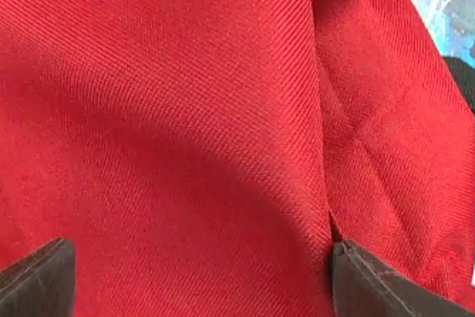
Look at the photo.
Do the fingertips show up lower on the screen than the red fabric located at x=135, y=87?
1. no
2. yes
2. yes
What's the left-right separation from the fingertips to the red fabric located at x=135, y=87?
19 mm left
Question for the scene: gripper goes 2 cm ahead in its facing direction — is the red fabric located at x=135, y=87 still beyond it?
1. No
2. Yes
2. Yes
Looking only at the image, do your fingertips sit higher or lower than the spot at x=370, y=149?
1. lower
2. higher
1. lower
